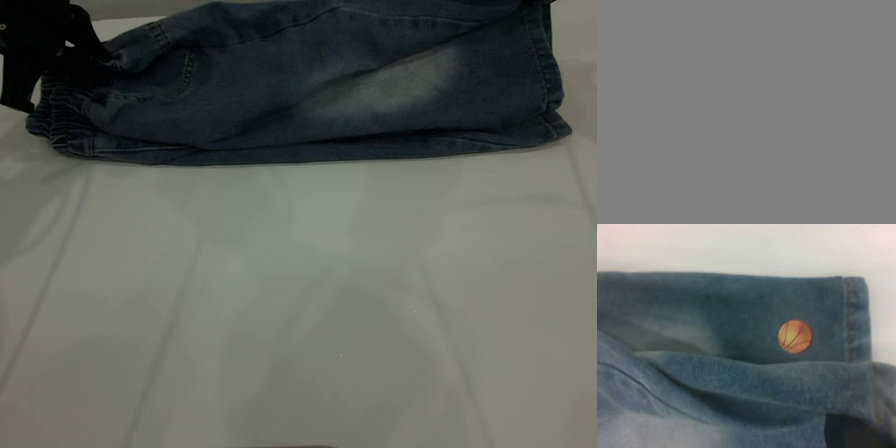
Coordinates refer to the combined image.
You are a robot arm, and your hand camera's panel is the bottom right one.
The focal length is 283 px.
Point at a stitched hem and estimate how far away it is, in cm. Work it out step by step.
Pixel: (855, 317)
Opposite edges: (856, 277), (860, 361)
Apparent size = √((860 - 856)² + (361 - 277)²) = 84 px
Actual size ≈ 7.4 cm
Distance from the camera = focal length × actual size / apparent size = 283 × 7.4 / 84 = 24.9 cm
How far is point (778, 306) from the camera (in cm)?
26.4
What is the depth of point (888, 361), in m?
0.235
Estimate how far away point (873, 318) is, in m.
0.242
